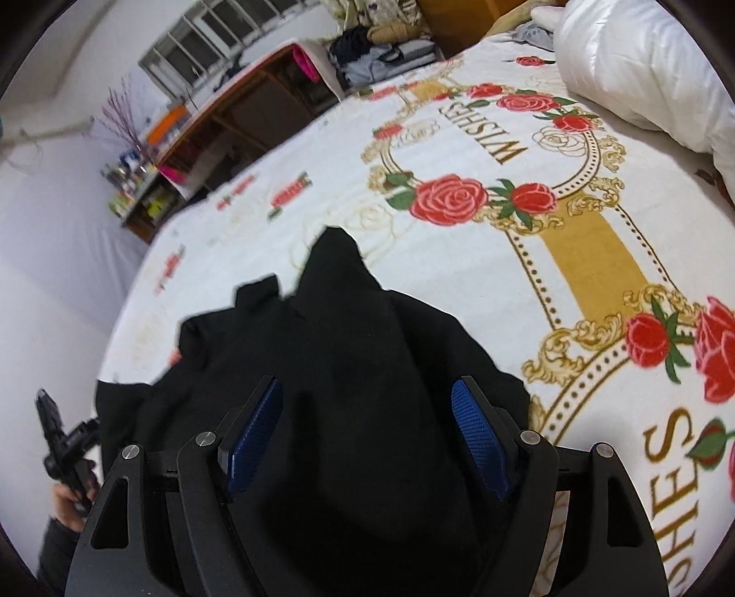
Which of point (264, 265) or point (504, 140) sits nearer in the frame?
point (504, 140)

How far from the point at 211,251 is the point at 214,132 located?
1.178 m

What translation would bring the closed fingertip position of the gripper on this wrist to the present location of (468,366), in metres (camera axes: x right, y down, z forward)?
(0.069, 0.003, 0.052)

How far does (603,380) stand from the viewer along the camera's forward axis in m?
0.149

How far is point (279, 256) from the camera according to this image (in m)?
0.419

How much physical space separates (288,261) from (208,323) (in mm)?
146

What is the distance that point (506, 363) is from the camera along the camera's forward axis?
0.647 ft

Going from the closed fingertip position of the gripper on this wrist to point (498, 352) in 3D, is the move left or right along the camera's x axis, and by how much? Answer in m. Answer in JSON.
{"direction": "right", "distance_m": 0.103}

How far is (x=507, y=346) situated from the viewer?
20.2 centimetres

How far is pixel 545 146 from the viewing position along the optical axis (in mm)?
272

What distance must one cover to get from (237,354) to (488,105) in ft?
1.824

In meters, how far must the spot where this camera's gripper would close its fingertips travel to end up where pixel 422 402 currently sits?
0.057

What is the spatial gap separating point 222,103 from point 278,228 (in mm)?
909

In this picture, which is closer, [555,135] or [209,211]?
[555,135]

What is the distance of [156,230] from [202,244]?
125.5 cm

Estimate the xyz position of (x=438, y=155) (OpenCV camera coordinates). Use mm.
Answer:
(106, -224, 361)

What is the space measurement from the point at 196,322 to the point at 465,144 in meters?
0.471

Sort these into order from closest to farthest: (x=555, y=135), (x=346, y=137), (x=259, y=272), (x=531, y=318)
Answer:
(x=531, y=318) < (x=555, y=135) < (x=259, y=272) < (x=346, y=137)

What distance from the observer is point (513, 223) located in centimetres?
24.9

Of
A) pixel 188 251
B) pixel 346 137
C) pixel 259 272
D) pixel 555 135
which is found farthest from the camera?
pixel 188 251

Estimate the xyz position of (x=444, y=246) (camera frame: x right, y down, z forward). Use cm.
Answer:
(8.1, -6.3, 27.6)

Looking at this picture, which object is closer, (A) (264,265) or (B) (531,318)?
(B) (531,318)

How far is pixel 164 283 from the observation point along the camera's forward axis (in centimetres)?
69.6

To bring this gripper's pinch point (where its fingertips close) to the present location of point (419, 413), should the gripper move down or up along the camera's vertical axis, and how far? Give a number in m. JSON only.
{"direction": "down", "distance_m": 0.029}

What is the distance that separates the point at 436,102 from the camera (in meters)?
0.466

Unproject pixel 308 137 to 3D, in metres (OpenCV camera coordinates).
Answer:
(-0.168, -0.496, 0.704)

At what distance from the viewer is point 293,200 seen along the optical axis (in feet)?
1.642
